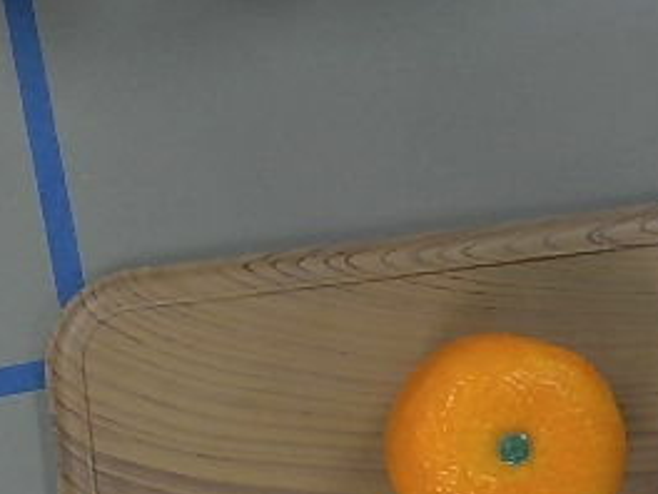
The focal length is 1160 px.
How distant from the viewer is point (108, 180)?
1.309 feet

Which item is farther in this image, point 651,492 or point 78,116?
point 78,116

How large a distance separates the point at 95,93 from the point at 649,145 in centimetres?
19.0

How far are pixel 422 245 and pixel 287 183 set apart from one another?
2.03 inches

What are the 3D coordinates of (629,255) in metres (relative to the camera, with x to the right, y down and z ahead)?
(0.098, 0.003, 0.388)

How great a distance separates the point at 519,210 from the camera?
402 millimetres

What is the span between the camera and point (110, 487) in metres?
0.37

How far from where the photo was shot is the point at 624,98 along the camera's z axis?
1.340 feet

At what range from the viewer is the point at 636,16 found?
16.26 inches

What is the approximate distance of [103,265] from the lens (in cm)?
39.5

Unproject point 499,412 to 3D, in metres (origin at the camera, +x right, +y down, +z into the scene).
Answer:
(0.048, 0.047, 0.331)

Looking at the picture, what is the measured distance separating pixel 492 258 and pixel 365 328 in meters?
0.05

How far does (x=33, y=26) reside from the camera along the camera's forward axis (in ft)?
1.33

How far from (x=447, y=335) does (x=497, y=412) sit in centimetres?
5.5

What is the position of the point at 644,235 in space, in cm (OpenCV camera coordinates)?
(10.3, -0.3, 38.9)

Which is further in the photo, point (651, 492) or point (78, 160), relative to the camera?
point (78, 160)

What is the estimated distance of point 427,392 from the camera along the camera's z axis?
339 mm

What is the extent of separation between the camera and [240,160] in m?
0.40

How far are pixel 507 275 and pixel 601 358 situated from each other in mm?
41

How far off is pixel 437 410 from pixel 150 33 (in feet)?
0.56
